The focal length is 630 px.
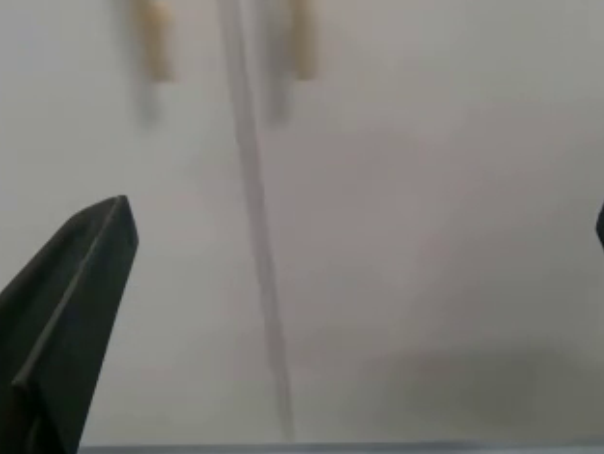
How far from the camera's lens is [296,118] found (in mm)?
406

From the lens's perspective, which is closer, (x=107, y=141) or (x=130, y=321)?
(x=107, y=141)

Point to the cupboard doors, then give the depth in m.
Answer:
(481, 174), 0.437 m

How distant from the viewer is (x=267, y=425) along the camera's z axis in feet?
2.240

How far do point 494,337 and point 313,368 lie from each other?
0.172 m

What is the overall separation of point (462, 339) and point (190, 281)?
24.9 cm

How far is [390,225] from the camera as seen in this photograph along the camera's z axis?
0.472 metres

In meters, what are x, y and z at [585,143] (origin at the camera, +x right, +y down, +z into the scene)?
(0.189, -0.055, 0.418)

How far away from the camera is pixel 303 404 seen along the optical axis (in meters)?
0.655

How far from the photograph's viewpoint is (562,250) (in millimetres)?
489

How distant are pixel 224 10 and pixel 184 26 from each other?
0.084 feet

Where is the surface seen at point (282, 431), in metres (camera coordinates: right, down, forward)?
(-0.022, 0.225, 0.694)

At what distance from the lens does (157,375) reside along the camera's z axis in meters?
0.614

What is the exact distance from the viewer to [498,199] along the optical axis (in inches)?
17.82

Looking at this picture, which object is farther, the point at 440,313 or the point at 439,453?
the point at 439,453

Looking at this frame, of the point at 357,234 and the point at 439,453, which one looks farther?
the point at 439,453

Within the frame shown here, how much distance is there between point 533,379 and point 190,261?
36.3 cm

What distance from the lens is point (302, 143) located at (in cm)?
42.1
